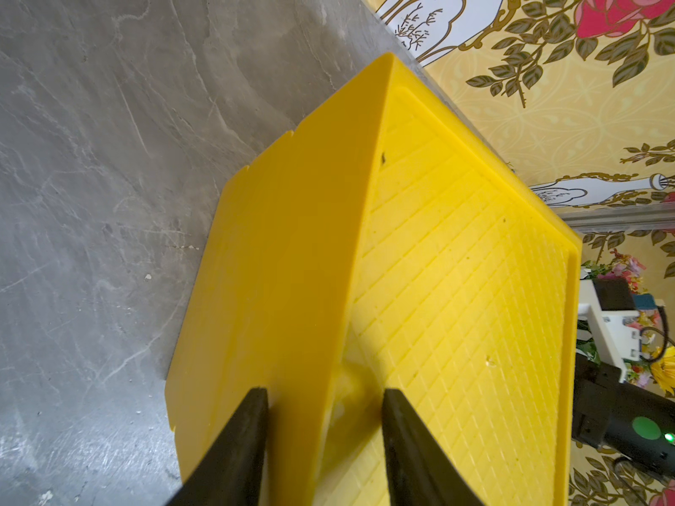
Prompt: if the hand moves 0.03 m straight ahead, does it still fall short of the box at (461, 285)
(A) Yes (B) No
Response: A

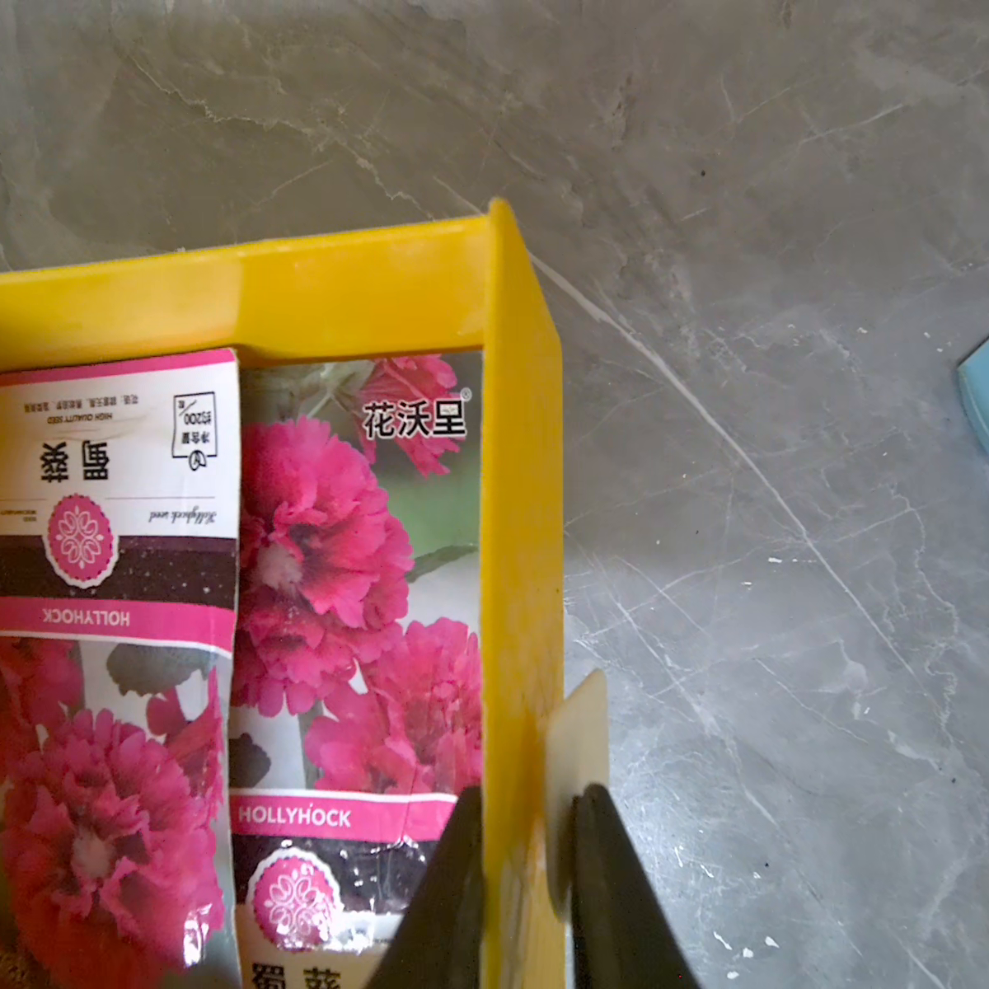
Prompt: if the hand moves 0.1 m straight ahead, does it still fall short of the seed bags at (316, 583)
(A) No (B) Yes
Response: A

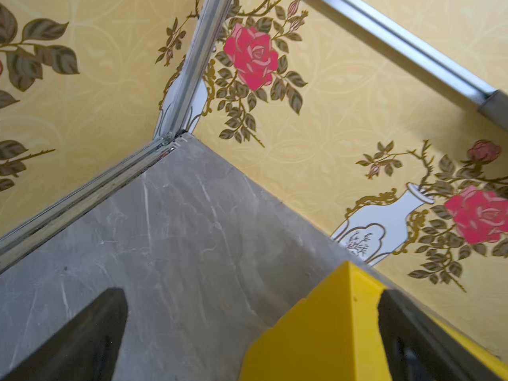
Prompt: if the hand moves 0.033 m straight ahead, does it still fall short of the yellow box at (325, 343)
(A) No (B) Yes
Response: B

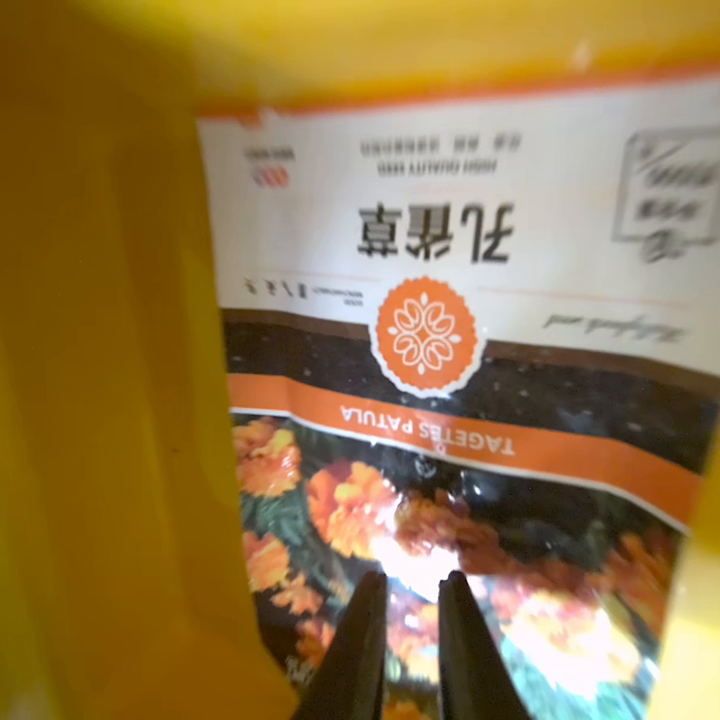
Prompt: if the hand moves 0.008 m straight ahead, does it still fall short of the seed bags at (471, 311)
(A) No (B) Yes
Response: B

